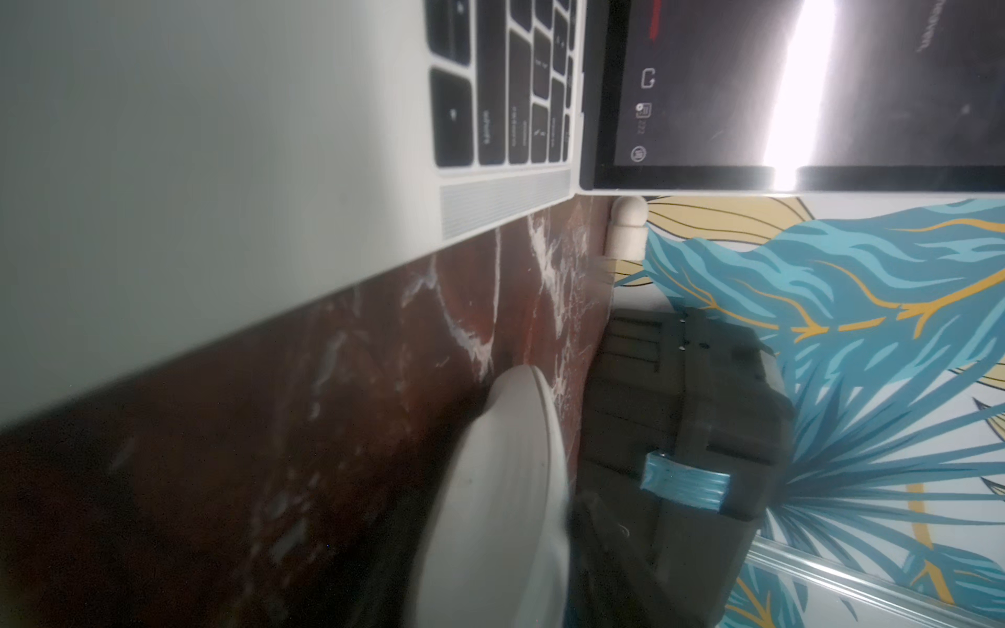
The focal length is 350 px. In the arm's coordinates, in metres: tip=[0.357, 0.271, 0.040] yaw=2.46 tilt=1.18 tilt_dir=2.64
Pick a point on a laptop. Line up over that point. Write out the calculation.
Laptop: at (249, 151)
Where the gripper would land: (496, 511)
Error right in the picture ~ -0.042 m
Error up in the picture ~ 0.080 m
Picture right, in the arm's axes = (cos(yaw), sin(yaw)) = (cos(2.46), sin(2.46)) = (-0.777, 0.630)
Picture up, in the arm's axes = (-sin(yaw), cos(yaw)) = (-0.630, -0.777)
Move = error right * picture right + error up * picture up = -0.042 * (-0.777, 0.630) + 0.080 * (-0.630, -0.777) = (-0.018, -0.089) m
Target = tip + move = (0.357, 0.271) + (-0.018, -0.089) = (0.339, 0.182) m
Distance to move = sqrt((-0.018)**2 + (-0.089)**2) = 0.091 m
Already lined up (within 0.02 m)? 0.091 >= 0.02, so no
